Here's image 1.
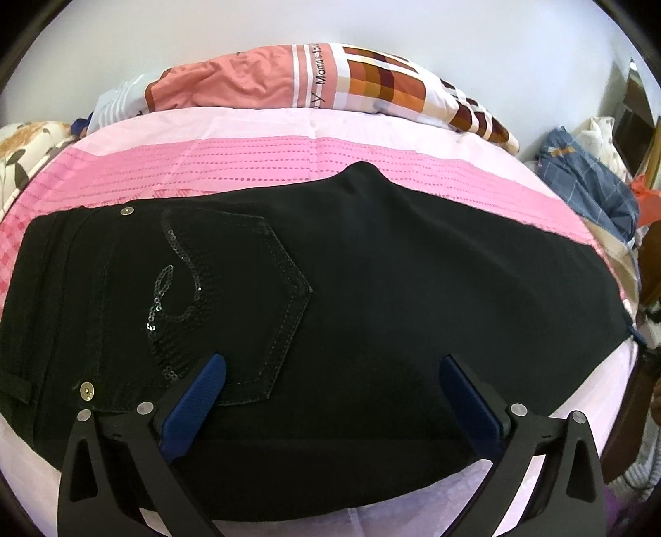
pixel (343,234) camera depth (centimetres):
16.2
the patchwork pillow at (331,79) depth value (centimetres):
33.9
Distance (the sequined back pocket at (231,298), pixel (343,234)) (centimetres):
8.0
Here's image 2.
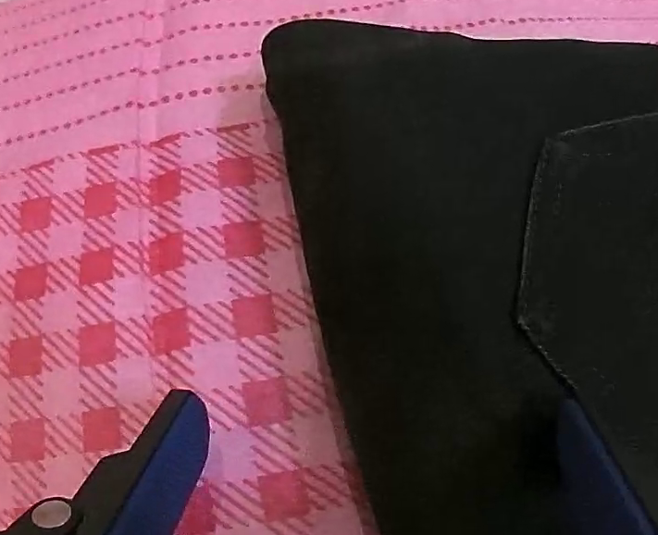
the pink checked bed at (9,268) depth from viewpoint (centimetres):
17.3
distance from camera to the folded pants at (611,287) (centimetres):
13.6
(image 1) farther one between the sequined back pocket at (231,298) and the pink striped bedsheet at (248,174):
pink striped bedsheet
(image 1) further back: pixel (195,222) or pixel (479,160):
pixel (479,160)
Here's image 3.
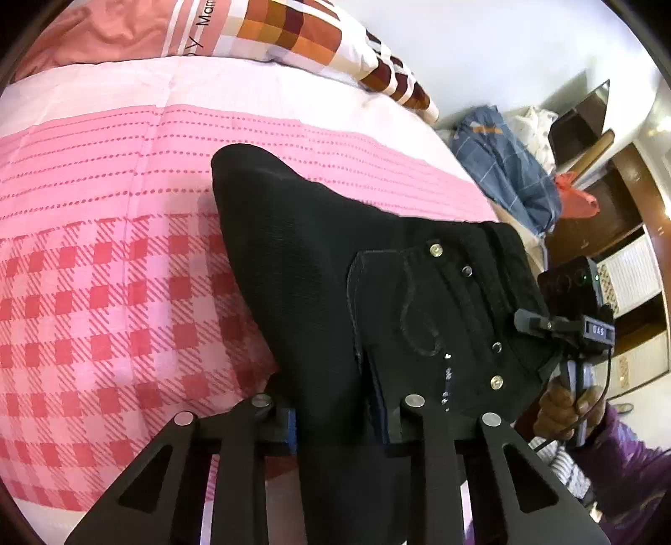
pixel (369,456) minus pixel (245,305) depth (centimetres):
-4.6
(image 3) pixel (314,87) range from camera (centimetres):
30.3
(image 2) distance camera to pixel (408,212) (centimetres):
14.9
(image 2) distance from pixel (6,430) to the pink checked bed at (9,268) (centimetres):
5.6
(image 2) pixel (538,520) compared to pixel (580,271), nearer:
pixel (538,520)
